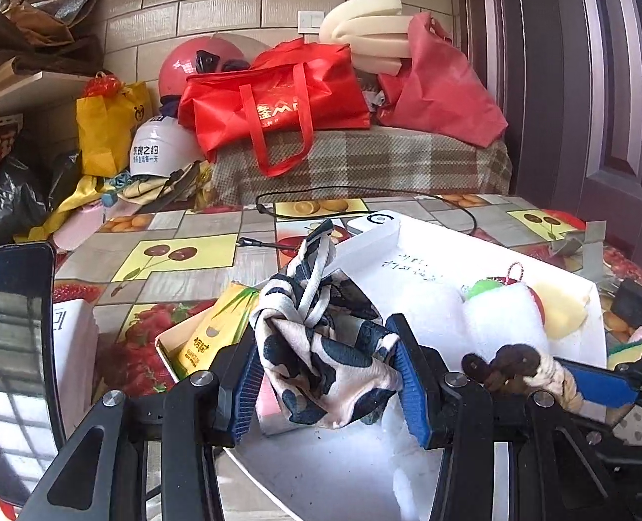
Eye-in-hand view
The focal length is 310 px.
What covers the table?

The table is covered with a checked tablecloth printed with fruit pictures.

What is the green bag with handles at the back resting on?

The bag is red, not green; it's on a plaid cloth.

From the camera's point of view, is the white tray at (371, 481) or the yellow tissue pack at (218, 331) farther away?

the yellow tissue pack

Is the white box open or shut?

Open

